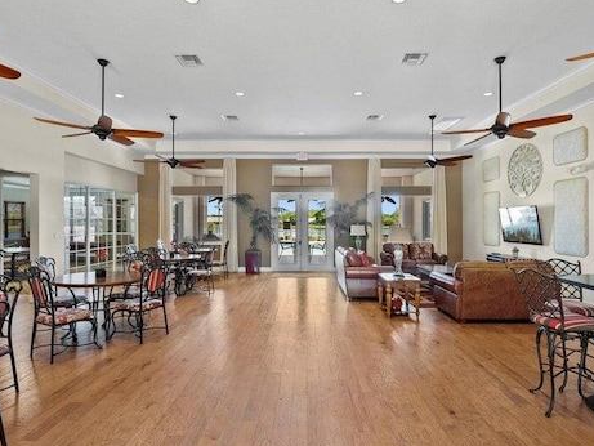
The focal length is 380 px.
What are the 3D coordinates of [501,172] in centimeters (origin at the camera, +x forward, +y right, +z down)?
(895, 484, -120)

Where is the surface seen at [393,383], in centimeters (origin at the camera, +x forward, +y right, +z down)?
(345, 87, 144)

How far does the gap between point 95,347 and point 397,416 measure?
138 inches

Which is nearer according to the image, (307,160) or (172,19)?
(172,19)

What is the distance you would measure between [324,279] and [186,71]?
19.9ft

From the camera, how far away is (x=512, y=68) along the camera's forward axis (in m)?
5.64

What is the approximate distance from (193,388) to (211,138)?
8139 millimetres

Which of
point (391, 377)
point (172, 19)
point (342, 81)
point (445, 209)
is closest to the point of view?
point (391, 377)

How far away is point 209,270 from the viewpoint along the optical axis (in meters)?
8.27

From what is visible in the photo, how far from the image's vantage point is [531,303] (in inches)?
134

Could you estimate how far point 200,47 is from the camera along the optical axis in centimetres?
494

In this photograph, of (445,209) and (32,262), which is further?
(445,209)

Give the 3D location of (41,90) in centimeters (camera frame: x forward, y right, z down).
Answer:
(615, -411, -213)

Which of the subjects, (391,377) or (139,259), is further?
(139,259)

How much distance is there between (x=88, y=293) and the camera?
289 inches

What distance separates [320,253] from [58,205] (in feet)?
22.6

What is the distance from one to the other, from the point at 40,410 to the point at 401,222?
413 inches

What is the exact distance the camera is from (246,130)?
951 centimetres

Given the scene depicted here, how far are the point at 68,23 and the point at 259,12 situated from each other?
2.19 metres

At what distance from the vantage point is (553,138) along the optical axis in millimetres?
7101

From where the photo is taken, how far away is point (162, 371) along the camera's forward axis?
3744mm

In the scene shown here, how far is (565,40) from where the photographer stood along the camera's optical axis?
4.69 m

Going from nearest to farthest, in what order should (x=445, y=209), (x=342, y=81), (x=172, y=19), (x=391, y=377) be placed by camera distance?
(x=391, y=377) → (x=172, y=19) → (x=342, y=81) → (x=445, y=209)
